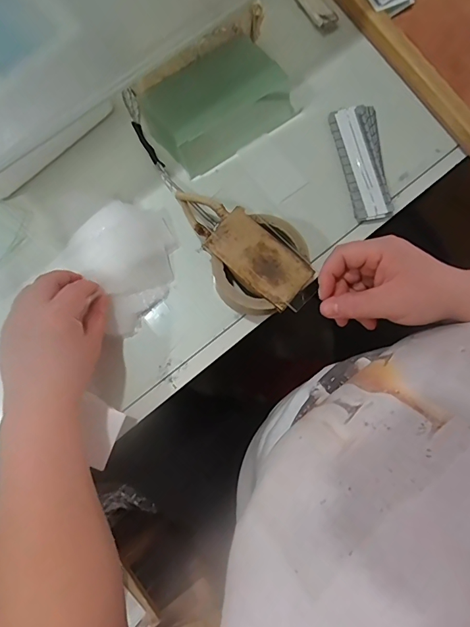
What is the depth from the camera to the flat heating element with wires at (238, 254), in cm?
40.7
